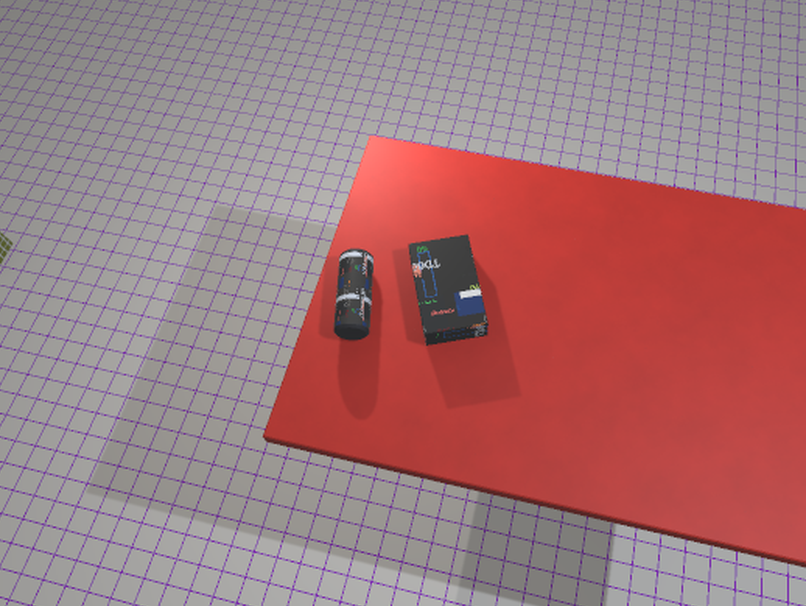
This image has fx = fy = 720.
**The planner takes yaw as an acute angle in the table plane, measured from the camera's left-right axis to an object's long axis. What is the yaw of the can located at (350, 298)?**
Around 88 deg.

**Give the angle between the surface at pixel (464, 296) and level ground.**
Around 0 deg.

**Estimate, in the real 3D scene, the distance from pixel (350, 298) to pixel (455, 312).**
Around 6.1 inches.

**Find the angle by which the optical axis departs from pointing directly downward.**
Around 28 deg.

